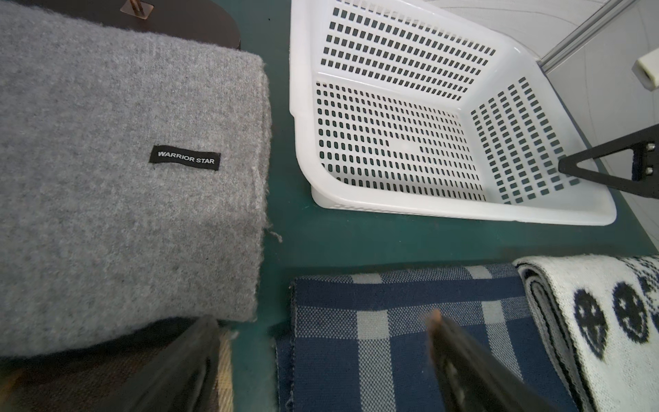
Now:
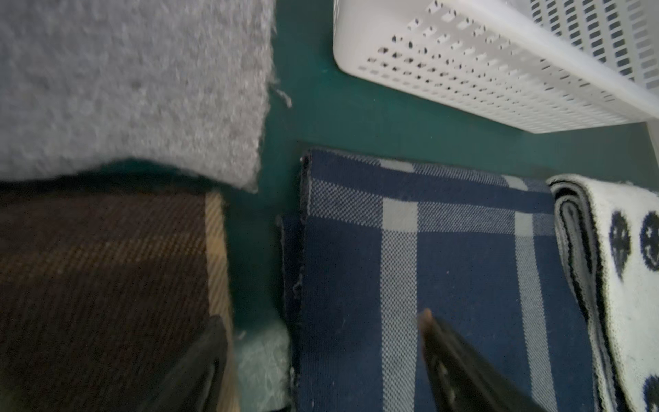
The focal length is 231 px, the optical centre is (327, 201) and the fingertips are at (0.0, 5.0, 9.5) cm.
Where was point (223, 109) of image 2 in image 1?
[230, 271]
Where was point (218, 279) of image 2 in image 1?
[226, 408]
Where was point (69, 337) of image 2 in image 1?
out of view
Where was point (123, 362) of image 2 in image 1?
out of view
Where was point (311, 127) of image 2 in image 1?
[297, 254]
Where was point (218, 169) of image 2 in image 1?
[227, 315]
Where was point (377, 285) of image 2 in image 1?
[357, 393]
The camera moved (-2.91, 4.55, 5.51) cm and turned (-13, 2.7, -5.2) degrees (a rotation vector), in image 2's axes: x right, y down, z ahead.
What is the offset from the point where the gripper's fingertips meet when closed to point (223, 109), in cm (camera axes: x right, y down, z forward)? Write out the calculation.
Match in image 1: (230, 271)
Lens distortion: small, but non-square pixels can throw off triangulation
Depth ≈ 11.6 cm
Right of the camera ≈ -5.2 cm
Down from the camera ≈ -4.3 cm
Offset = (right, down, depth) - fingertips = (-5.2, -4.3, 11.6) - (0.0, 5.0, 9.5) = (-5.2, -9.3, 2.1) cm
Would closing now pinch that exact spot? no
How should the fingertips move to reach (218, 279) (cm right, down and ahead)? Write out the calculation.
Match in image 1: (226, 408)
Lens distortion: small, but non-square pixels can throw off triangulation
Depth ≈ 10.3 cm
Right of the camera ≈ -4.8 cm
Down from the camera ≈ 3.3 cm
Offset = (right, down, depth) - fingertips = (-4.8, 3.3, 10.3) - (0.0, 5.0, 9.5) = (-4.8, -1.7, 0.8) cm
Would closing now pinch that exact spot? no
